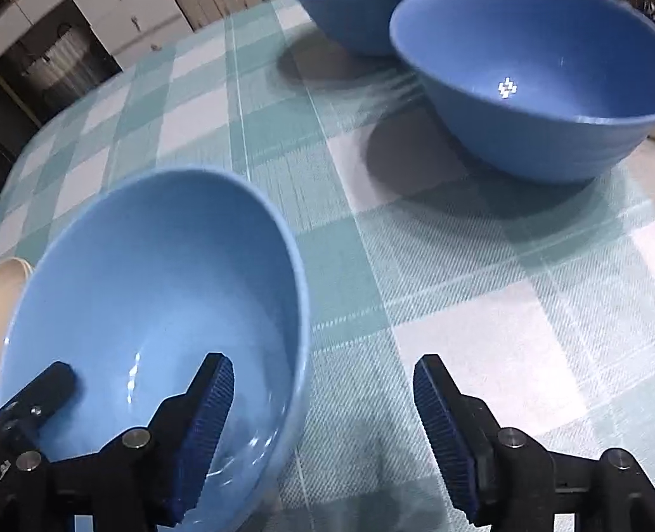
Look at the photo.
> Pixel [140, 82] or pixel [137, 266]: which one is nearer the camera? Tell me briefly.
Pixel [137, 266], by the look of it.
> Pixel [185, 4] or pixel [444, 520]: which one is nearer the camera? Tell me briefly.
Pixel [444, 520], by the look of it.
> Pixel [385, 320] or pixel [380, 134]: which one is nearer the camera? Tell me briefly.
Pixel [385, 320], by the look of it.
> Tell me how far into the scene pixel [148, 321] sits, measured from the camera. Tell me briefly.
It's roughly 208 mm from the lens.
